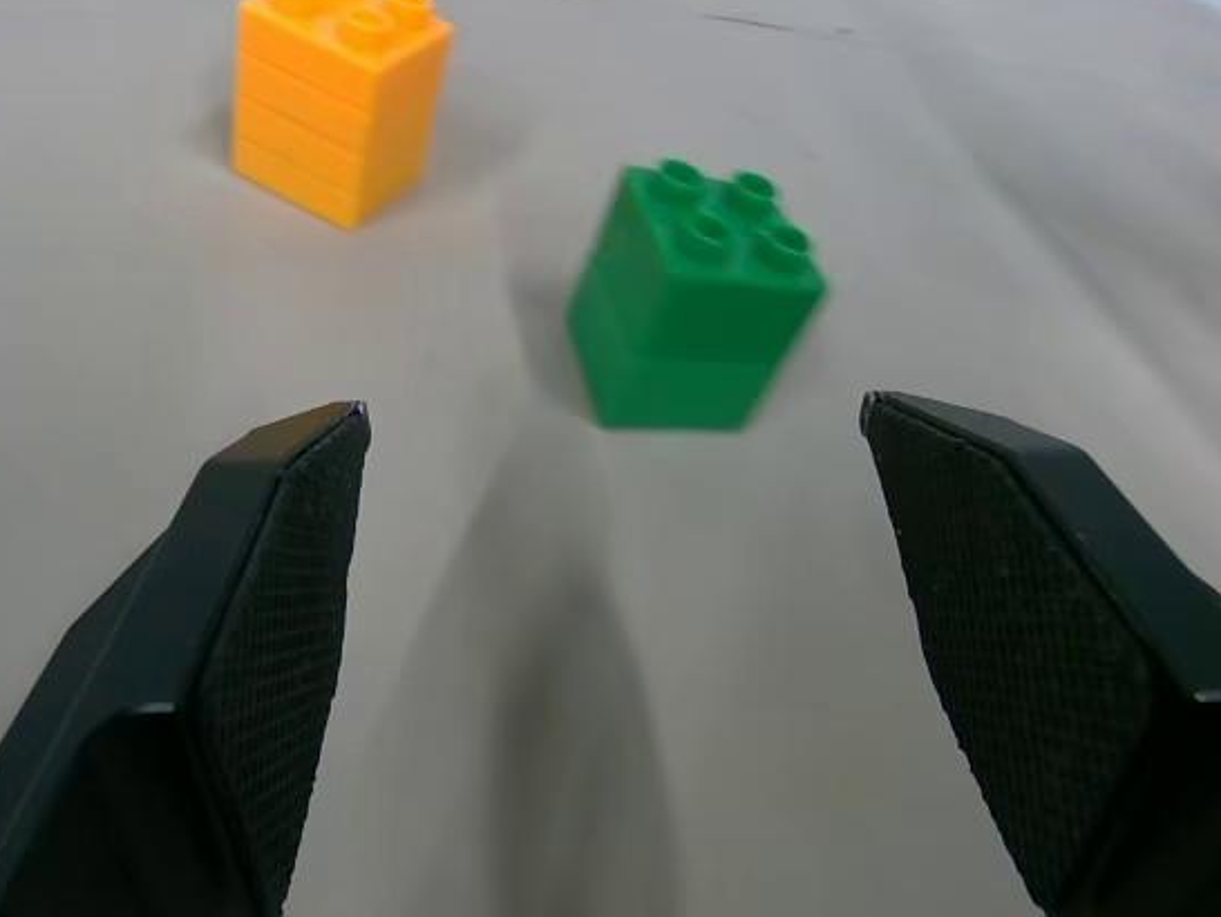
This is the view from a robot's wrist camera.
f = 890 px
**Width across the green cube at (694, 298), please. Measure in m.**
It measures about 0.041 meters.

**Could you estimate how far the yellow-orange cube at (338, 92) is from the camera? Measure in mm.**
I'd say 165 millimeters.

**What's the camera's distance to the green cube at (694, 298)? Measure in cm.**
That's 14.4 centimeters.

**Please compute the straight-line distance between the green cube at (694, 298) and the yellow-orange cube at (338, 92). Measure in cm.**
About 7.8 centimeters apart.

